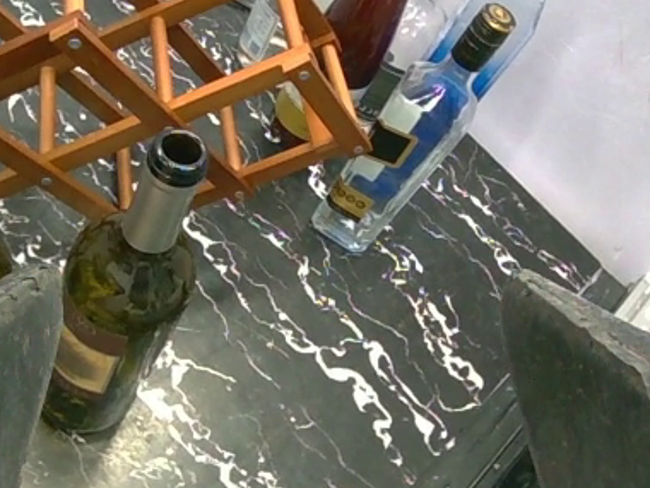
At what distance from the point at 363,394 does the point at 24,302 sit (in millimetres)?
550

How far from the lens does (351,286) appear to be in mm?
715

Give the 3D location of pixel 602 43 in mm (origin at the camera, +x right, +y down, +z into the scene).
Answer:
(300, -217, 799)

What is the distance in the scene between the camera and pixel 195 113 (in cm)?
52.4

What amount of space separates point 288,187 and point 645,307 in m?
0.442

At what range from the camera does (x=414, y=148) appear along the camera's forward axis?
621mm

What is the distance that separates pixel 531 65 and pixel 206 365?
1.717 feet

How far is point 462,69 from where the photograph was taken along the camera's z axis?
587mm

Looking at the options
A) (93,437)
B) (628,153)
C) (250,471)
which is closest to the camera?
(93,437)

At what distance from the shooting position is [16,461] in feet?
0.421

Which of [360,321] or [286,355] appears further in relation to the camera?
[360,321]

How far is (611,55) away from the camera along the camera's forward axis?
79.7 cm

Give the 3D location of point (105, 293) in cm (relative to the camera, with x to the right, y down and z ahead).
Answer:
(-11.9, 2.7, 39.8)

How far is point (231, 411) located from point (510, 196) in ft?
1.488

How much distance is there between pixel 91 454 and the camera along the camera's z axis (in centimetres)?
53.6

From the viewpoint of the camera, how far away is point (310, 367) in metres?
0.649

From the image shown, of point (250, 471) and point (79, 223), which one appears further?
point (79, 223)

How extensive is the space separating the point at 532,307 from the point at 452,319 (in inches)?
24.51

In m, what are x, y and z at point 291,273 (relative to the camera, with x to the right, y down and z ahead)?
(-0.032, 0.026, 0.694)

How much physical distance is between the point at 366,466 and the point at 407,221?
0.272m

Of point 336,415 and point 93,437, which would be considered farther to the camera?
point 336,415

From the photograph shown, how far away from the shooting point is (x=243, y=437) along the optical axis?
1.939 ft

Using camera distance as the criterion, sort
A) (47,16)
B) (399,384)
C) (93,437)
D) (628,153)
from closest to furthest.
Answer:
(93,437) < (399,384) < (47,16) < (628,153)
